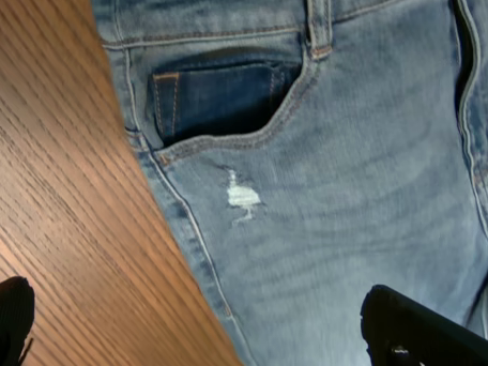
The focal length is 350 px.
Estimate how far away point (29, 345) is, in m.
0.242
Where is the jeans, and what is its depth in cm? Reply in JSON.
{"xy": [331, 98], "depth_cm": 21.7}
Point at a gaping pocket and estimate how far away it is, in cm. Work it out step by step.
Position in the image: (216, 96)
Endpoints: (153, 107), (291, 85)
Apparent span = √((291 - 153)² + (107 - 85)²) = 140 px
Physical span ≈ 8.3 cm
Depth = focal length · physical span / apparent span = 350 · 8.3 / 140 = 20.8 cm
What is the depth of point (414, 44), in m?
0.215
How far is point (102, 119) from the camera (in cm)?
19.4
